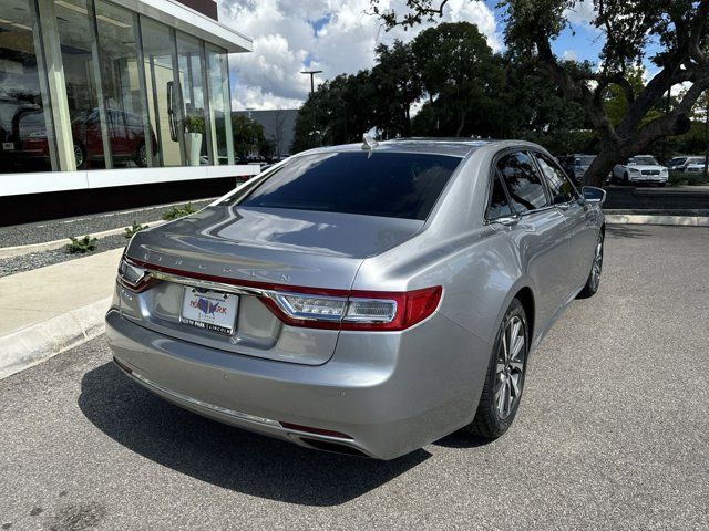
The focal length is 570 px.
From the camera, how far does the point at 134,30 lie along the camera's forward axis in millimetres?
13516

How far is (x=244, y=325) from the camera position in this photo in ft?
8.09

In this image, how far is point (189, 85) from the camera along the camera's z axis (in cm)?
1578

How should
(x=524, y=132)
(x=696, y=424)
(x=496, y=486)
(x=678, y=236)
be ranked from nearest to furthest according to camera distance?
(x=496, y=486) → (x=696, y=424) → (x=678, y=236) → (x=524, y=132)

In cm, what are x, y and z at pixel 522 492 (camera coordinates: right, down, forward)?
(78, 106, 264)

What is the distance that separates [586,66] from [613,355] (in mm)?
14590

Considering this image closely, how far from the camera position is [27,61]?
1070 centimetres

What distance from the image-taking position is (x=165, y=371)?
2.67 meters

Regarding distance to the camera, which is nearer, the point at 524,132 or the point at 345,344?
the point at 345,344

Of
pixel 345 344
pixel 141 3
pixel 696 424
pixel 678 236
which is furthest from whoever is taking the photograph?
pixel 141 3

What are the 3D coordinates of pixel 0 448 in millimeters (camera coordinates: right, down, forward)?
(-1902, 985, 3043)

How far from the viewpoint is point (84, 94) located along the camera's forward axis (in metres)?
12.0

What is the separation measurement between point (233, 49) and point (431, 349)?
17.2 m

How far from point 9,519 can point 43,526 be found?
0.61 ft

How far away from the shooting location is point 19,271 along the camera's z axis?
6.91 metres

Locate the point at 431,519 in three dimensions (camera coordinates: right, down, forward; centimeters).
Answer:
(33, 110, 246)

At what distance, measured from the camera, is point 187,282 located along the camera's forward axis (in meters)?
2.62

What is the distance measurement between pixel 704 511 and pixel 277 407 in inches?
75.6

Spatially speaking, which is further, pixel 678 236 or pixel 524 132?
pixel 524 132

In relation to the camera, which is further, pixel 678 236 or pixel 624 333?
pixel 678 236

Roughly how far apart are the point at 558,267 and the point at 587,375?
0.79m

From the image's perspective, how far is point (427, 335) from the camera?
238cm

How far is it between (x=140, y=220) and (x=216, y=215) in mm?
8910
